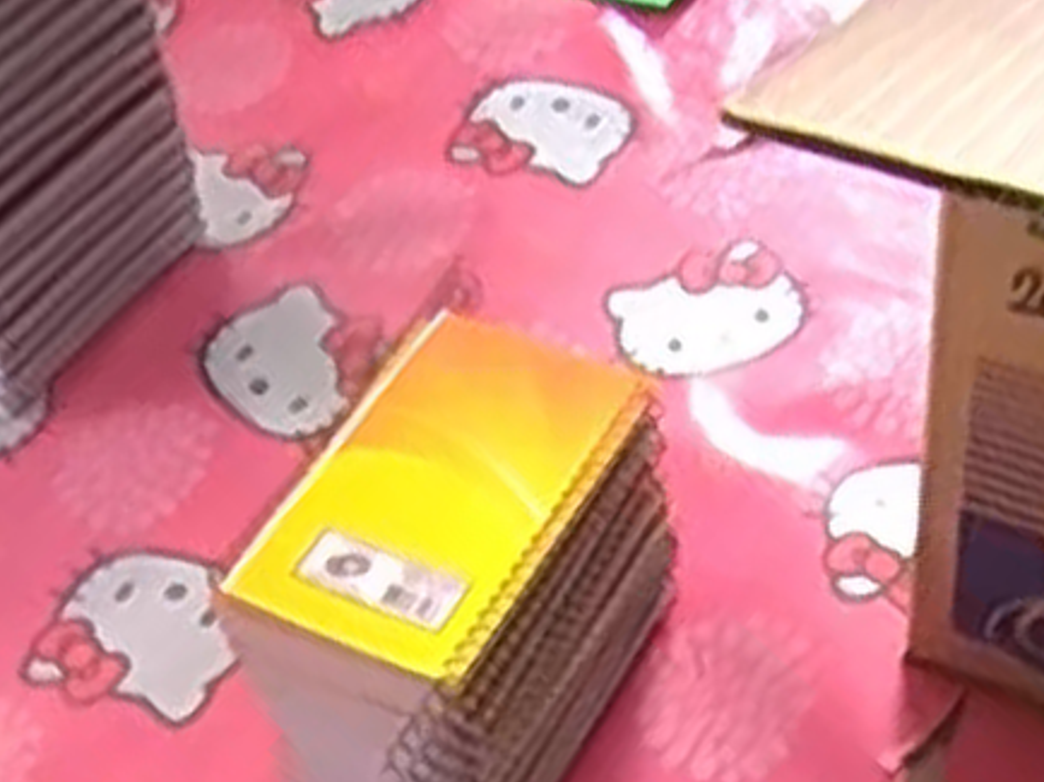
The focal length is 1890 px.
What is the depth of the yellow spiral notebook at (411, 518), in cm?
58.3
